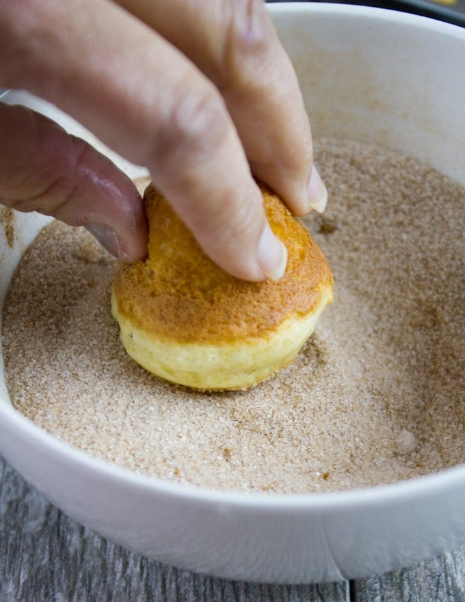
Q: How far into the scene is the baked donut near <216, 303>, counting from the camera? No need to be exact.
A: approx. 9 inches
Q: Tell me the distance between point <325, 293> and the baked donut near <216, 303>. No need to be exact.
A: approx. 1 inch
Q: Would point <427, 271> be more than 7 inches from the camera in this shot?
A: yes
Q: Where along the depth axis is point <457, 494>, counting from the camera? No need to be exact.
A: approx. 8 inches
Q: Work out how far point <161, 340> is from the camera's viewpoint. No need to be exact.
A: approx. 10 inches
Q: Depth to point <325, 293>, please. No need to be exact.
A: approx. 10 inches
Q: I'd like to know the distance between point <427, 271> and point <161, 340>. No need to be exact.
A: approx. 3 inches
